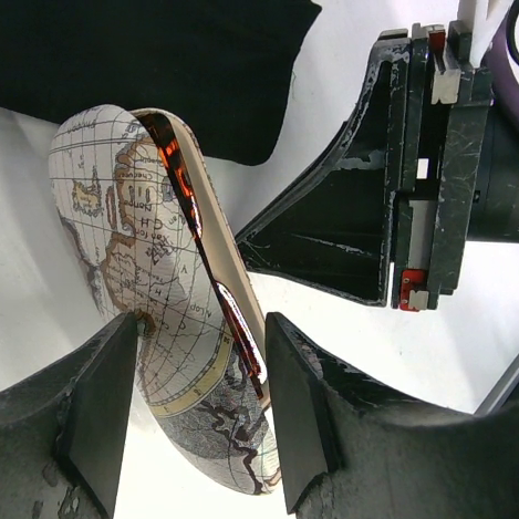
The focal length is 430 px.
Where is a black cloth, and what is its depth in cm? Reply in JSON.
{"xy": [210, 61], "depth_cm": 20.0}
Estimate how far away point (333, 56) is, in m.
0.264
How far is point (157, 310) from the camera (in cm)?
13.7
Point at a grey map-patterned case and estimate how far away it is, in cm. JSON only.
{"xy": [124, 221], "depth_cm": 13.1}
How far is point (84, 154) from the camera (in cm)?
13.5
